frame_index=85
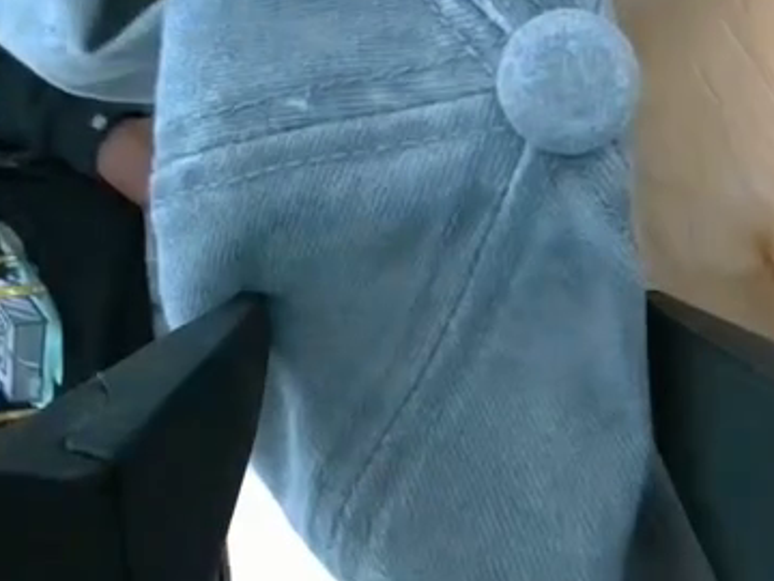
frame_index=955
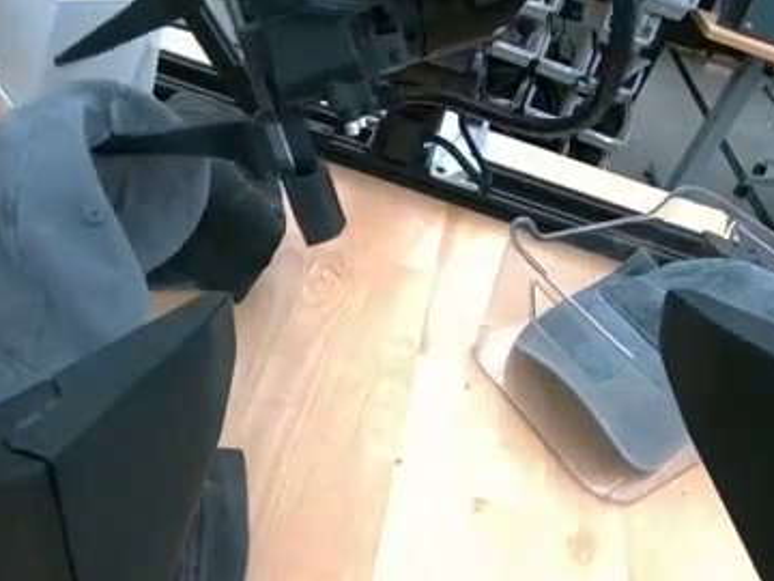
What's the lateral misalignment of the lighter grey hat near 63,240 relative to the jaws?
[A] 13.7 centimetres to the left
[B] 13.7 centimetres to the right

A

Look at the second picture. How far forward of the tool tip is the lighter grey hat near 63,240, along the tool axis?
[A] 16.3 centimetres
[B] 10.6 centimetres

A

